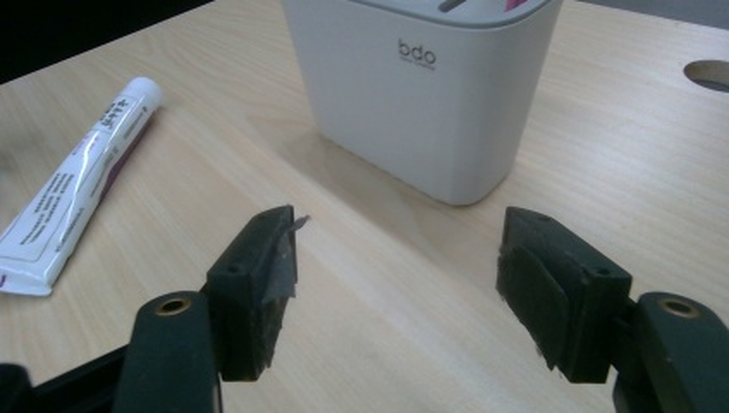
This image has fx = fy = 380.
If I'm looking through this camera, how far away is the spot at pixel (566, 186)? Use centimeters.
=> Seen from the camera, the spot at pixel (566, 186) lies at a depth of 23.6 centimeters.
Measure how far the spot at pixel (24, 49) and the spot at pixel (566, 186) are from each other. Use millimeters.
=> Straight-line distance, the spot at pixel (24, 49) to the spot at pixel (566, 186): 673 millimeters.
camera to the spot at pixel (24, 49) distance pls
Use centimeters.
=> The range from the camera to the spot at pixel (24, 49) is 50.2 centimeters.
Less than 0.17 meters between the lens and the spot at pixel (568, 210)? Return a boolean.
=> False
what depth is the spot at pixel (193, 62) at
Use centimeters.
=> The distance from the camera to the spot at pixel (193, 62) is 39.0 centimeters.
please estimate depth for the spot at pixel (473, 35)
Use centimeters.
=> The spot at pixel (473, 35) appears at a camera distance of 14.7 centimeters.
